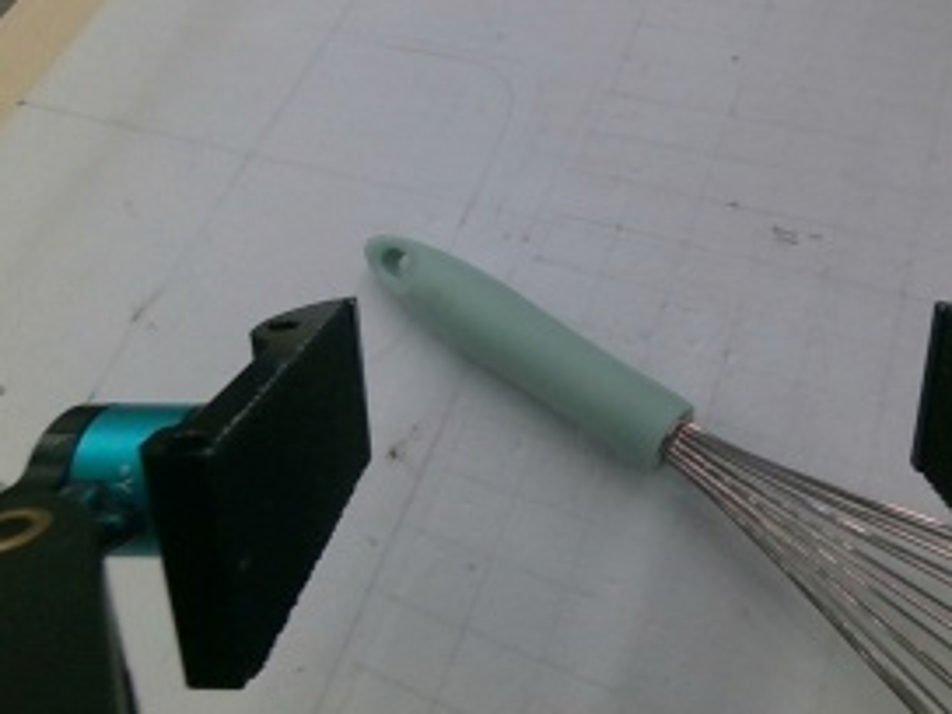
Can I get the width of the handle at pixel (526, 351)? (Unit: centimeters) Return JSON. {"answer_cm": 2.3}
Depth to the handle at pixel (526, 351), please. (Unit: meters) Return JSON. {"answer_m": 0.226}
